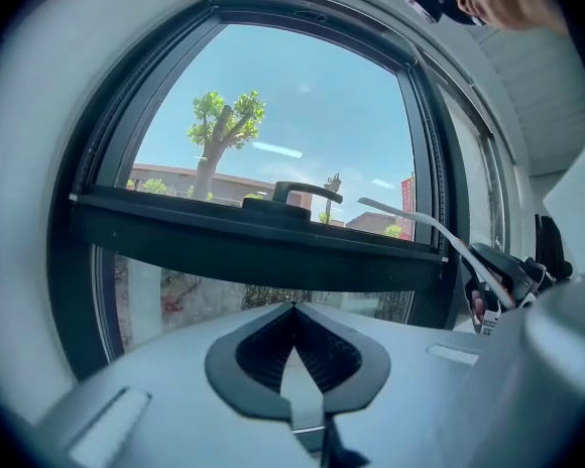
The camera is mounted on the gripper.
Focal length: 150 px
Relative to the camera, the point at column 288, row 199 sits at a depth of 250 millimetres.
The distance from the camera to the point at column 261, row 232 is 202 millimetres.
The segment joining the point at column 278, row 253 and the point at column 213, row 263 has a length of 90 millimetres.
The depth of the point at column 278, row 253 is 208 millimetres.
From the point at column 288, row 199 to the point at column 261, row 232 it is 81 millimetres.
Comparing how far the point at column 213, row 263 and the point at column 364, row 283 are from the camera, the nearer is the point at column 213, row 263.
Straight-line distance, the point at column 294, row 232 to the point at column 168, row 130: 321 millimetres.
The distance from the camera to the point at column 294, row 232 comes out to 212 millimetres.
